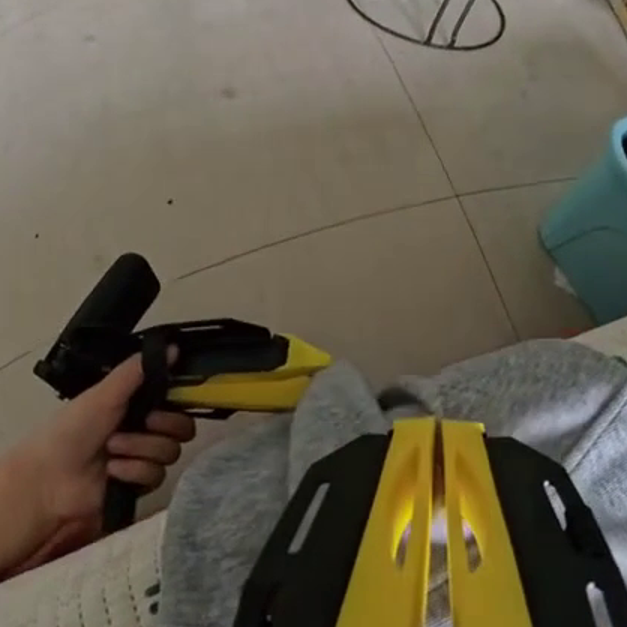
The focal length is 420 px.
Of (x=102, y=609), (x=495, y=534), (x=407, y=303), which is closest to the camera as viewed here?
(x=495, y=534)

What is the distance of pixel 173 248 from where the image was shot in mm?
778

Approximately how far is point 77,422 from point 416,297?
0.623 m

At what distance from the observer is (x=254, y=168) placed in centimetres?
82.9

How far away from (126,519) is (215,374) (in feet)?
0.328

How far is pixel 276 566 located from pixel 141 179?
0.878 meters

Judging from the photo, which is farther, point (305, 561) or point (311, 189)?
point (311, 189)

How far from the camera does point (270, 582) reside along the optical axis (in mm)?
70

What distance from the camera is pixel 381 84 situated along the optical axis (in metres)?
0.908

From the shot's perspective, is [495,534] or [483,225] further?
[483,225]

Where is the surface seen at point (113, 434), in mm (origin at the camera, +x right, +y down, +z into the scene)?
(-115, 59, 225)

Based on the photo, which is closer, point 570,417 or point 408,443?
point 408,443

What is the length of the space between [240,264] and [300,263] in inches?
4.08

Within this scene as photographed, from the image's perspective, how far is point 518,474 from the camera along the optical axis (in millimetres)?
83

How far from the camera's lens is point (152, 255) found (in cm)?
77.1

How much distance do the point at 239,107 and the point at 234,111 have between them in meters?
0.014

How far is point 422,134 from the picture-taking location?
0.867 meters

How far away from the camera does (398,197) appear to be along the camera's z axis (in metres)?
0.814

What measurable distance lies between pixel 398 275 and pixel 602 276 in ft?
1.238

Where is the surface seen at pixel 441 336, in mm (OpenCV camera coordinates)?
(222, 36, 726)

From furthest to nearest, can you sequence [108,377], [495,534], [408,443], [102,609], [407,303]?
[407,303] → [108,377] → [102,609] → [408,443] → [495,534]

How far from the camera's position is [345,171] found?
0.830 meters

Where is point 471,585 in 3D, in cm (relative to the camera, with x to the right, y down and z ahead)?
(2.6, 4.6, 5.9)
